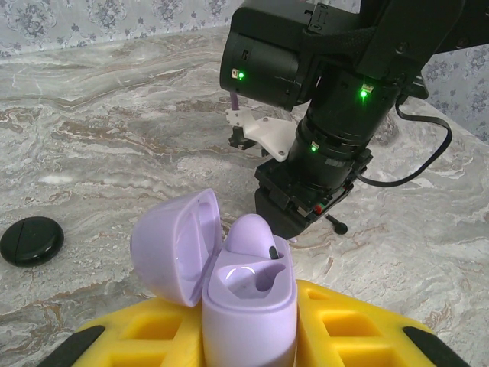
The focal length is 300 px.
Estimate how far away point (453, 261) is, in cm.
37.9
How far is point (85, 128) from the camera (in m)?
0.391
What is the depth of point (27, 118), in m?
0.381
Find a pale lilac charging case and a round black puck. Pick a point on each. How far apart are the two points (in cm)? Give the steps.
Pale lilac charging case: pixel (248, 306), depth ≈ 5.6 cm
Round black puck: pixel (30, 239), depth ≈ 27.0 cm
Difference in the image plane ≈ 20.0 cm
Depth difference = 27.0 - 5.6 = 21.4 cm
Straight-line distance = √(difference in the image plane² + depth difference²) = √(20.0² + 21.4²) = 29.3 cm
